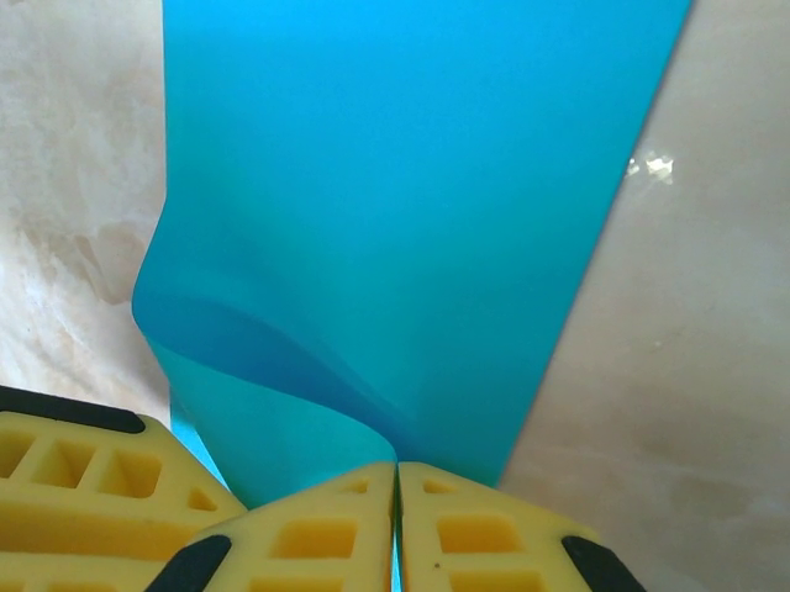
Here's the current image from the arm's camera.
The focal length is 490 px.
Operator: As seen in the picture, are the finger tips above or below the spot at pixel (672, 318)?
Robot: below
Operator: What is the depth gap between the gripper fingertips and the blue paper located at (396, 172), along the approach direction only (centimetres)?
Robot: 1.4 cm
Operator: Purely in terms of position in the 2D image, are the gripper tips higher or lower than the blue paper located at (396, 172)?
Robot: lower
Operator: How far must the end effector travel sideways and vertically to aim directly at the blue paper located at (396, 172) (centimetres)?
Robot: 0.0 cm to the left and 5.6 cm up
